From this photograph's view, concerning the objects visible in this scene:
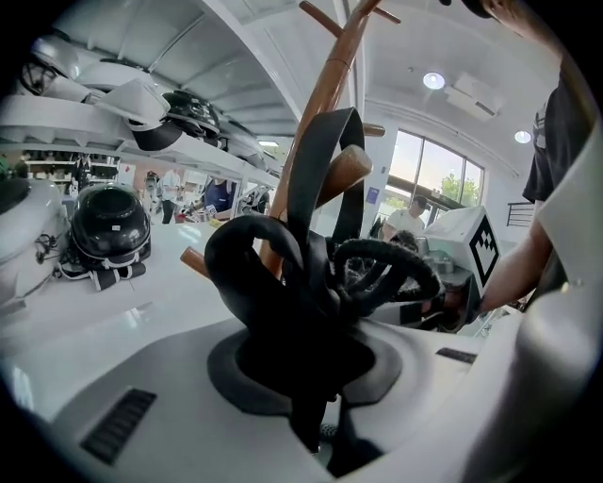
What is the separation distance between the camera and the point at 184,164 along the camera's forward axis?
69.8 cm

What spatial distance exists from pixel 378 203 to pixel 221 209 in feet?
14.959

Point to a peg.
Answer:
(344, 169)

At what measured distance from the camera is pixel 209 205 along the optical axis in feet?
4.399

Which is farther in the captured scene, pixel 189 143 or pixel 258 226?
pixel 189 143

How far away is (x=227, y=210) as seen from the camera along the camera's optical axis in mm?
1319

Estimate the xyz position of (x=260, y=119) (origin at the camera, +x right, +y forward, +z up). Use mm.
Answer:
(-319, 858, 921)

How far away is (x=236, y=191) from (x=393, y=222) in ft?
6.107

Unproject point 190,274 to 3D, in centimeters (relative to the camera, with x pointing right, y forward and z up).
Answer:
(-41.9, 44.7, -12.5)

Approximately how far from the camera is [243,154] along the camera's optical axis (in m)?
0.516

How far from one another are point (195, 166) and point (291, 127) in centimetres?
74.6

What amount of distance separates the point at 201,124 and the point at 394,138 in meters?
5.733

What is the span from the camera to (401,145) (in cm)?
383.2

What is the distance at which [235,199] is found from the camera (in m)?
1.274

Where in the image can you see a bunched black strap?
(283, 273)

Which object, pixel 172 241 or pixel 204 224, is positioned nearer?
pixel 172 241

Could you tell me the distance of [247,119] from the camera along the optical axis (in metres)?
0.877

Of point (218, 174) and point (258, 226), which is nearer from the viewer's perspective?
point (258, 226)

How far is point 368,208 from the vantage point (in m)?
4.399
